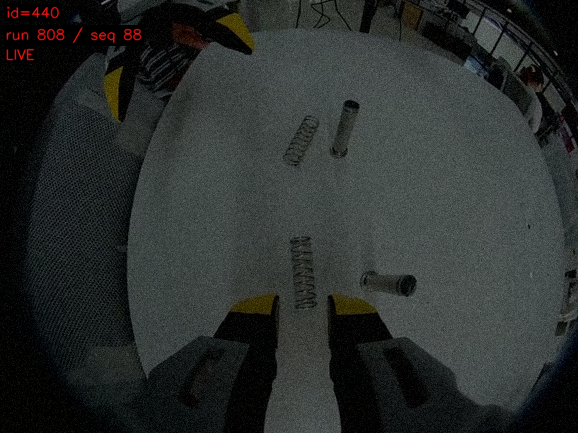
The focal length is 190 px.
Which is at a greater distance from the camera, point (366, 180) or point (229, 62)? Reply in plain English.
Point (229, 62) is farther.
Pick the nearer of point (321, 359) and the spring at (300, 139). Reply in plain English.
Point (321, 359) is in front.
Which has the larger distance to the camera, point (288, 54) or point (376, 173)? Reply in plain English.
Farther: point (288, 54)
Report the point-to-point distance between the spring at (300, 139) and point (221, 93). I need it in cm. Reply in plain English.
Somewhere around 13.7 cm.
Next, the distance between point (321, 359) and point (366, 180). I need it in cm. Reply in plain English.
I get 15.1 cm.
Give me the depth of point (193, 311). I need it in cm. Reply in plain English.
Looks like 12.6 cm.
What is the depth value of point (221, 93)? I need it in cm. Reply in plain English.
Roughly 20.0 cm.
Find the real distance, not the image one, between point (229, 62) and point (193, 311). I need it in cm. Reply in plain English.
Roughly 34.8 cm in a straight line.
